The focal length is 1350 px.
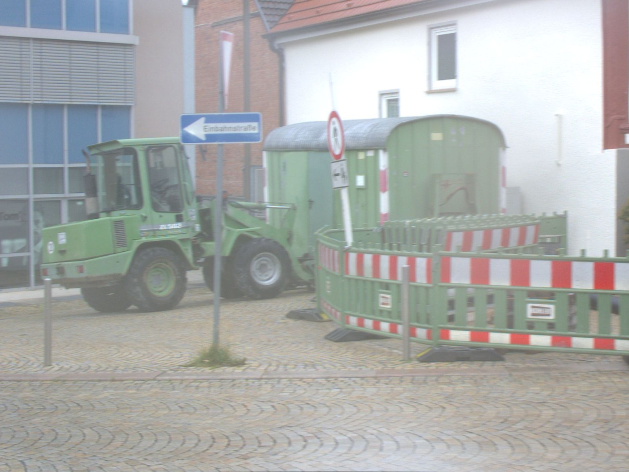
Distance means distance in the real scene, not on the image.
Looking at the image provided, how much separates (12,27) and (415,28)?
10369 millimetres

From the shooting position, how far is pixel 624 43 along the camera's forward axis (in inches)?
817

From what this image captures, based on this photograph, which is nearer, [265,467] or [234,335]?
[265,467]

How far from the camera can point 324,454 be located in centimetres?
913

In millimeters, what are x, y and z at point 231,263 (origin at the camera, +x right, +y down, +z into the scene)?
(-1286, 422, 20967)

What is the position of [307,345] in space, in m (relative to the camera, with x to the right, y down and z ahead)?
(-0.07, 1.21, 14.99)

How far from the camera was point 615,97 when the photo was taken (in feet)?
68.7

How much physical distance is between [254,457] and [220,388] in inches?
130

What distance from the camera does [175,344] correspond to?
1567 centimetres

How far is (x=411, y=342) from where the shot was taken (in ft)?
44.6

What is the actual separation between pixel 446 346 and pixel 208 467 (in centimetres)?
460

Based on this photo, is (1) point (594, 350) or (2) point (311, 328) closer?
(1) point (594, 350)

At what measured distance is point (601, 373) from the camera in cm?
1241

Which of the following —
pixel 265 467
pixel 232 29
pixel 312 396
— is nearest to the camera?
pixel 265 467

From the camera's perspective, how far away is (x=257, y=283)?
20780mm

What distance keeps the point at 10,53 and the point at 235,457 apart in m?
23.8

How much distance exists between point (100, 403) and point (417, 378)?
10.1 ft

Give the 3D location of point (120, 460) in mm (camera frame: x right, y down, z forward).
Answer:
(-1295, 1488, 9019)

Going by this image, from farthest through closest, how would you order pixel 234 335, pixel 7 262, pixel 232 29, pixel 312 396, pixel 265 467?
pixel 232 29 → pixel 7 262 → pixel 234 335 → pixel 312 396 → pixel 265 467

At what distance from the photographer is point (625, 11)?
2070 cm

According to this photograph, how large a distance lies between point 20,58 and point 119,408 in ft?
70.2

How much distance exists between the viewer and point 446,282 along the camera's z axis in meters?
13.1

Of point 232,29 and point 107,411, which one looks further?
point 232,29
